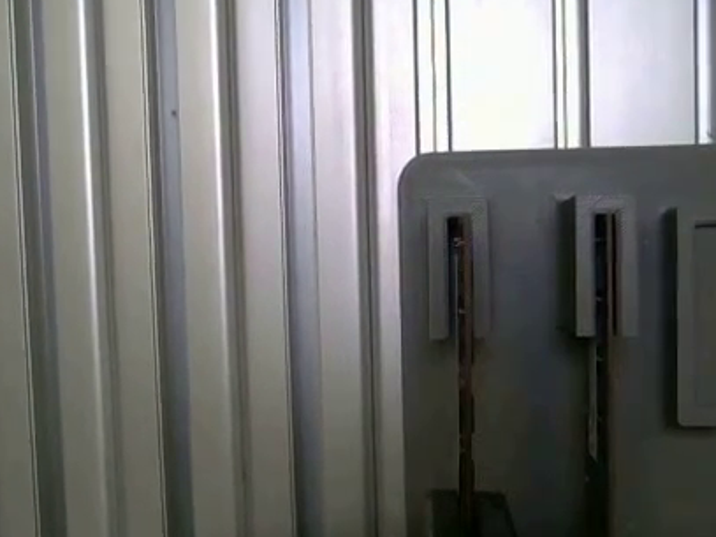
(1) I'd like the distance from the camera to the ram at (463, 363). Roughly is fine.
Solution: 7 inches
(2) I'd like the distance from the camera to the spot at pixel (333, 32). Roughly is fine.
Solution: 8 inches
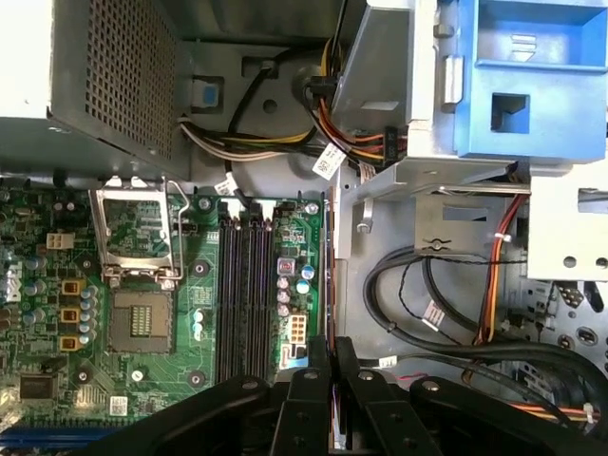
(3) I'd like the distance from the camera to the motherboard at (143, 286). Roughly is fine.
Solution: 10 inches
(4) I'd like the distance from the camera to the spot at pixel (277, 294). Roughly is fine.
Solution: 10 inches
